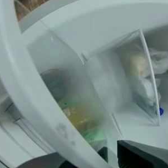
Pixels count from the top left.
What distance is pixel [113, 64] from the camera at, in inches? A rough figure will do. about 20 in
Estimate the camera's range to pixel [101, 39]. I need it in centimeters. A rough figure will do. about 23 cm
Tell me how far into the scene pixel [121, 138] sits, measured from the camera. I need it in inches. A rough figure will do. about 13 in
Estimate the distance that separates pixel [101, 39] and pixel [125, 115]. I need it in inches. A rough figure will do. about 18 in
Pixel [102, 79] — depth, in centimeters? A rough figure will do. about 52 cm
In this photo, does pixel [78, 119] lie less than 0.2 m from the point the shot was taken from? no
